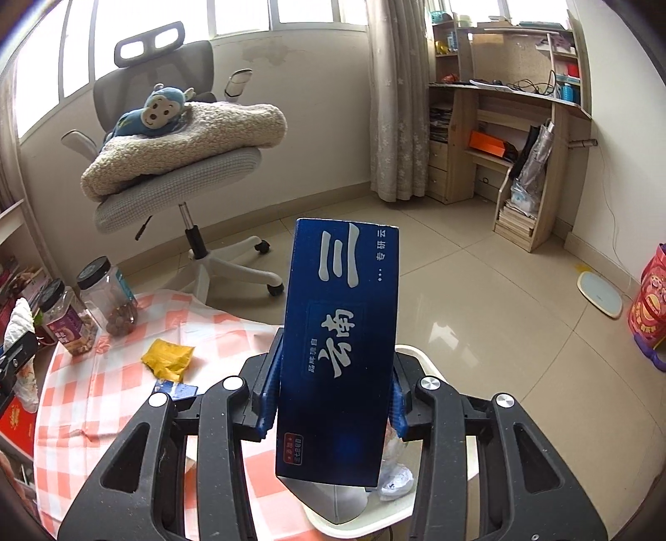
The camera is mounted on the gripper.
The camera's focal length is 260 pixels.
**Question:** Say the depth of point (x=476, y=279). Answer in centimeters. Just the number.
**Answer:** 84.2

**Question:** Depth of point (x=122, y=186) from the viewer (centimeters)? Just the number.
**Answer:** 42.6

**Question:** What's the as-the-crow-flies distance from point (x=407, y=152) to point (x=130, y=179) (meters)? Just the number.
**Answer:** 1.199

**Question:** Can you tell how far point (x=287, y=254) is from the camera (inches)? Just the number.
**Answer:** 42.8

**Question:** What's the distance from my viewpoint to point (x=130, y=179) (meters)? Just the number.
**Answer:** 0.424

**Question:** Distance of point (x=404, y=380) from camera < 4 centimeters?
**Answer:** no

